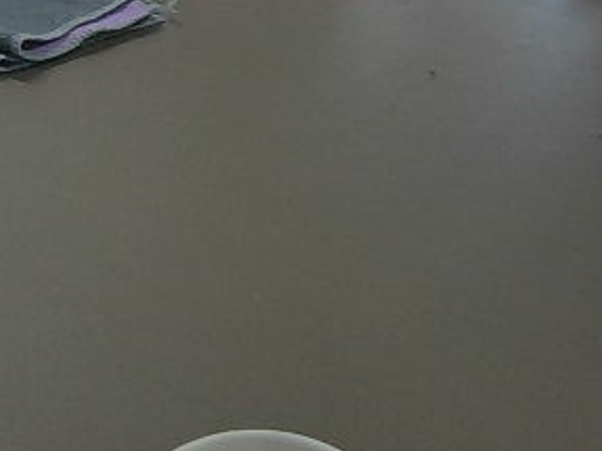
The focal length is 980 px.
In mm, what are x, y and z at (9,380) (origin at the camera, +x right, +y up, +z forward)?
(-85, -45, 290)

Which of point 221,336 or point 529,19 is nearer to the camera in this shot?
point 221,336

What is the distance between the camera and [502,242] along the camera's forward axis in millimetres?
376

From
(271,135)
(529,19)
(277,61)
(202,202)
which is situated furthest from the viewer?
(529,19)

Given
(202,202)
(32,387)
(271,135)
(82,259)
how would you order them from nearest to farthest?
(32,387)
(82,259)
(202,202)
(271,135)

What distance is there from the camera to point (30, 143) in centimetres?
41.0

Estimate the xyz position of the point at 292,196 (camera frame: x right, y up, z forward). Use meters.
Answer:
(-0.003, 0.012, 0.392)

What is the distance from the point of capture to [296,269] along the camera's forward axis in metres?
0.349

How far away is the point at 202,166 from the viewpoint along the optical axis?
1.335ft

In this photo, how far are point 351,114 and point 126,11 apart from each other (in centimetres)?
15.2

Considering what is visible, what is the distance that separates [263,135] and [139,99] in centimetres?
6.5

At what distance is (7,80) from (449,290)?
241 mm

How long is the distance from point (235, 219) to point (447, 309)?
9.0 cm

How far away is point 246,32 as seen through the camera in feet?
1.764

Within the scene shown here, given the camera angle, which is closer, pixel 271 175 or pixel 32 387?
pixel 32 387

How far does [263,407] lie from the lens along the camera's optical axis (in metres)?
0.289

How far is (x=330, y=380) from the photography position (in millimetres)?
302

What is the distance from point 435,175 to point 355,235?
63mm

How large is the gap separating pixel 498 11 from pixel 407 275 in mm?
307

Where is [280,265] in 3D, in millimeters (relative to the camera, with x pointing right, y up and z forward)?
(-8, -14, 351)

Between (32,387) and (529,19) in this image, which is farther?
(529,19)

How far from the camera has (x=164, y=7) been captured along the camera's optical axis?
0.543 m

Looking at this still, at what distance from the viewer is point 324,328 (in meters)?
0.322
